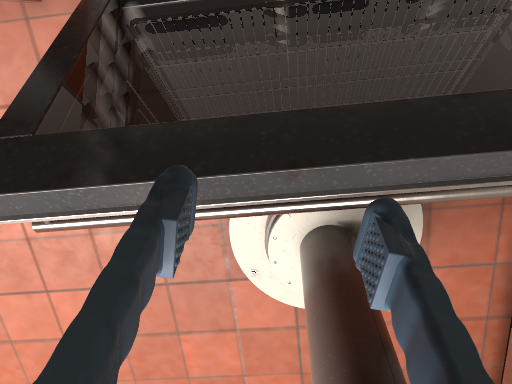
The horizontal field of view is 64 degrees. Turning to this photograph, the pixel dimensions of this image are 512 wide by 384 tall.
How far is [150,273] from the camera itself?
125mm

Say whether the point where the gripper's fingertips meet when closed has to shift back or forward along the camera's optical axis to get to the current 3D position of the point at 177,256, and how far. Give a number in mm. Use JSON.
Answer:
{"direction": "back", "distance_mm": 31}

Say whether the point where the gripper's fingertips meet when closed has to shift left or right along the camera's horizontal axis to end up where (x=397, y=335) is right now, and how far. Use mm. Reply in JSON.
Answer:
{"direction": "right", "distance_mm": 36}

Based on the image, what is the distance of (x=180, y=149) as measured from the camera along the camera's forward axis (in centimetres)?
42.3

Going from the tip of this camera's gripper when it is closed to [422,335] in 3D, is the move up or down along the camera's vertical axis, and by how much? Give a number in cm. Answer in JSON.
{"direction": "down", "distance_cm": 2.9}

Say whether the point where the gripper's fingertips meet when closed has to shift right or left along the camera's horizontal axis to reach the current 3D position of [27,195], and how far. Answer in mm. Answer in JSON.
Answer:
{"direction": "left", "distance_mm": 240}

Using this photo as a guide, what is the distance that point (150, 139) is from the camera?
1.445 ft

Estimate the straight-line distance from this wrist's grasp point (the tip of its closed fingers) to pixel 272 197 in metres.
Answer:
0.233

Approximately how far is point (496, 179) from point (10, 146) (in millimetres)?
517

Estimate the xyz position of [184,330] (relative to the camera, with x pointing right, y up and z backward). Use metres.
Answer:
(-0.240, -0.464, -1.363)

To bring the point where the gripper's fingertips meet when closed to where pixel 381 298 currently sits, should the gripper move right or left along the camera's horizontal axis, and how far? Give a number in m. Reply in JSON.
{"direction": "right", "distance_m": 0.036}

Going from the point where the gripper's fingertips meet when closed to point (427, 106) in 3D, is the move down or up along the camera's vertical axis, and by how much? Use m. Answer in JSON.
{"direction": "up", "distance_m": 0.100}

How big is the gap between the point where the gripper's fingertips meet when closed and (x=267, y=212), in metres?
0.292

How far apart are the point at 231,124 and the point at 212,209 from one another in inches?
3.97

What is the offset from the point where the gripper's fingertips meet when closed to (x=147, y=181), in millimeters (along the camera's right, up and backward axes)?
(-116, 21, -221)

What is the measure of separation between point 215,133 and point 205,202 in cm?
7.6

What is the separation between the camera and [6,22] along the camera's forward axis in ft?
3.309

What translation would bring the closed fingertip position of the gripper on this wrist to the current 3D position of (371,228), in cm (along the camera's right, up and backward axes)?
(3.7, -0.4, 1.4)

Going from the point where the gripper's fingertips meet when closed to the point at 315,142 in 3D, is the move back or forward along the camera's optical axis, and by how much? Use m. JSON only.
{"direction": "forward", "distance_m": 0.229}

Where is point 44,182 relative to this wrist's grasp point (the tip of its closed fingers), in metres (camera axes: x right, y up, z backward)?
(-0.225, 0.021, -0.238)
